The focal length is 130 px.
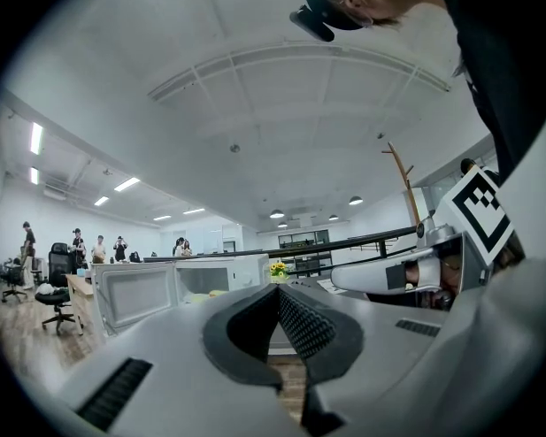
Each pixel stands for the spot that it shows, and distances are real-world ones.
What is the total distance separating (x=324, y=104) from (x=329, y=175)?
245.8cm

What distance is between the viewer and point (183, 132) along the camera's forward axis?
2.075 m

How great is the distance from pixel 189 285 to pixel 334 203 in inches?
245.41

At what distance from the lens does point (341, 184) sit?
15.279 feet

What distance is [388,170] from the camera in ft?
11.941

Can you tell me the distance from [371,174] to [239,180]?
4.626 metres

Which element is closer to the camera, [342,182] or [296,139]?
[296,139]

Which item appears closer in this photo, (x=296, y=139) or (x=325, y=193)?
(x=296, y=139)

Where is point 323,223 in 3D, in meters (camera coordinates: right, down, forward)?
(2.580, 0.248, 6.585)

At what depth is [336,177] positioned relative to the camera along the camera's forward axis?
14.093 feet

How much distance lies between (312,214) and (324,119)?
4.492 m

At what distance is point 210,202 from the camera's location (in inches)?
121.04

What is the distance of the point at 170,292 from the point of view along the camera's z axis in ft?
1.556

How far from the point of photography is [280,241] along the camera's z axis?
21.748 ft

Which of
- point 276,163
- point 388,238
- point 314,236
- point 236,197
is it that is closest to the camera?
point 388,238

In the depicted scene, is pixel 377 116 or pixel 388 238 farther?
pixel 377 116

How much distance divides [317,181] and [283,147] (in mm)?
1973

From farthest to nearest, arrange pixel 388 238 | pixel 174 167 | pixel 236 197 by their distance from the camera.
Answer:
pixel 236 197
pixel 174 167
pixel 388 238

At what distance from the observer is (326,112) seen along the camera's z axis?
226.8cm

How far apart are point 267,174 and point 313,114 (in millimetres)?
2123

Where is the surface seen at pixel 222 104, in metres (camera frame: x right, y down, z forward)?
(-0.930, -2.086, 1.942)

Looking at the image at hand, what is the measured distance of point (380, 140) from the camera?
2749 millimetres

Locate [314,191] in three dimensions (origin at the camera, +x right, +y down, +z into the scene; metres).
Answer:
(1.639, -1.072, 5.094)
